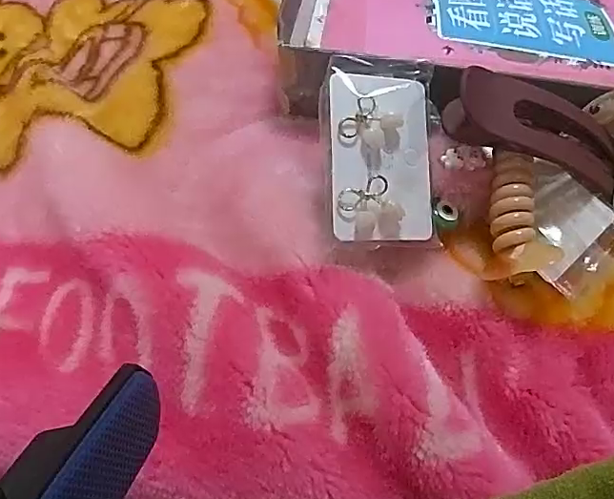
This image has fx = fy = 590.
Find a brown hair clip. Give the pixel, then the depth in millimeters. (533,122), 225 mm
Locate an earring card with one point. (379,157)
